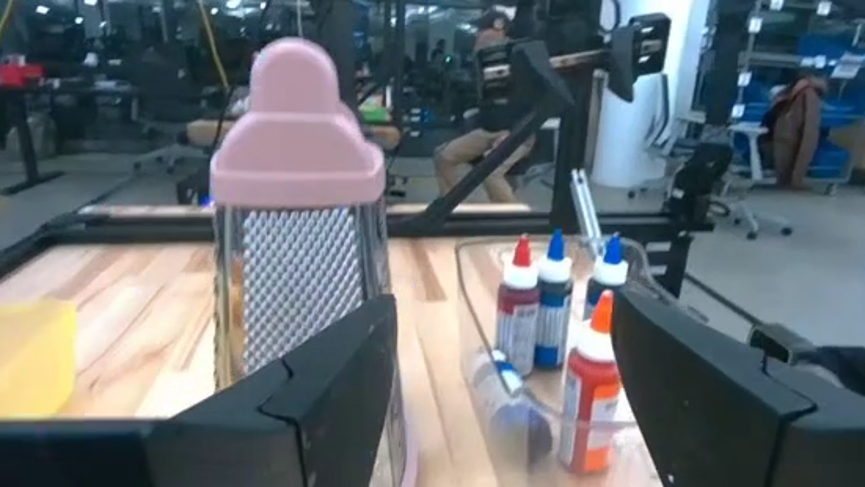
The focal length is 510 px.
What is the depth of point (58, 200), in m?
3.164
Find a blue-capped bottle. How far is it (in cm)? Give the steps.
Pixel: (553, 264)
Endpoints: (550, 368), (558, 230)
Apparent span = √((558 - 550)² + (368 - 230)²) = 138 px
Real span ≈ 12.3 cm
Distance = focal length × real span / apparent span = 510 × 12.3 / 138 = 45.5 cm
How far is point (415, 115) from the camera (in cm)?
242.9
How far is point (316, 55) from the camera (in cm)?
21.7
